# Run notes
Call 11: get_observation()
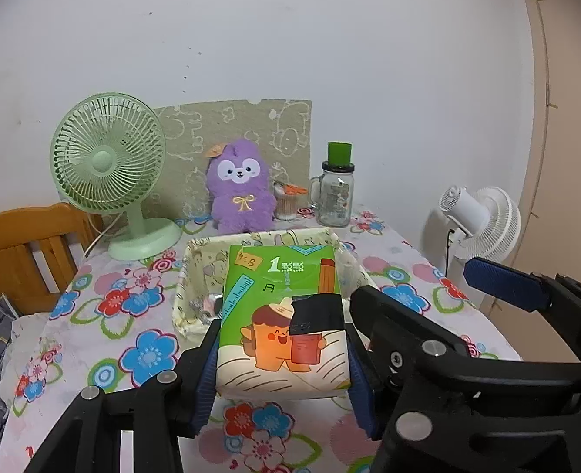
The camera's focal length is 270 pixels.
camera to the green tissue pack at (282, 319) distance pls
around 10.3 centimetres
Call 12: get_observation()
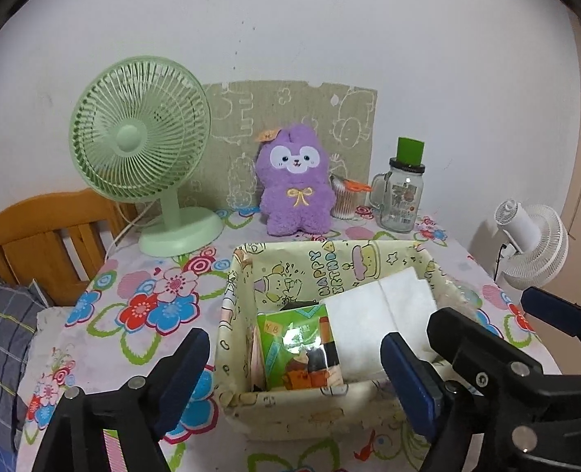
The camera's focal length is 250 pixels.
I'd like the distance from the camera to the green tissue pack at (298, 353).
around 16.0 centimetres
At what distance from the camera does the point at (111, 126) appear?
around 24.3 centimetres
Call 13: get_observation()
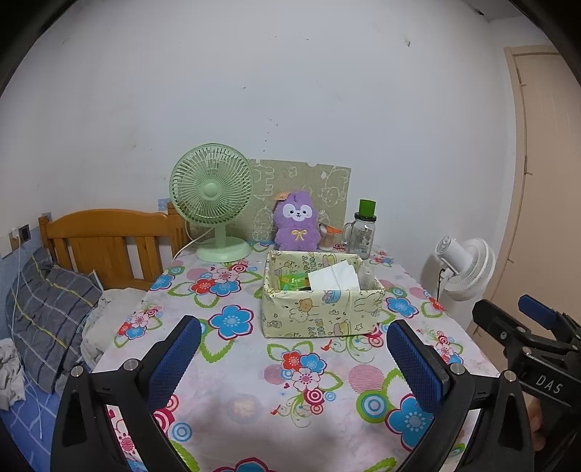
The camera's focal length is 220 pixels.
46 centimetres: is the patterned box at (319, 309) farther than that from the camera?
no
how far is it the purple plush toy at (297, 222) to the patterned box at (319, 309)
around 37.9 centimetres
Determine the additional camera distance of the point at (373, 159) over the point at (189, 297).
around 28.0 centimetres
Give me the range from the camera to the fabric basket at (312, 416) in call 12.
around 11.5 centimetres
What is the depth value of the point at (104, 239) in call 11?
around 54.1 centimetres
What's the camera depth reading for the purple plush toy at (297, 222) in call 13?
around 66.7 centimetres
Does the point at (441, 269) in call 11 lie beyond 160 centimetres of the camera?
no
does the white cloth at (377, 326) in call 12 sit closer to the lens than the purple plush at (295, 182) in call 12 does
yes
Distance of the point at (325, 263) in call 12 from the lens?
around 24.8 centimetres
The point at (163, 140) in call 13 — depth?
around 60.8 centimetres
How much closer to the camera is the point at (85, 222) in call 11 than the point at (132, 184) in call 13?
11.8 centimetres
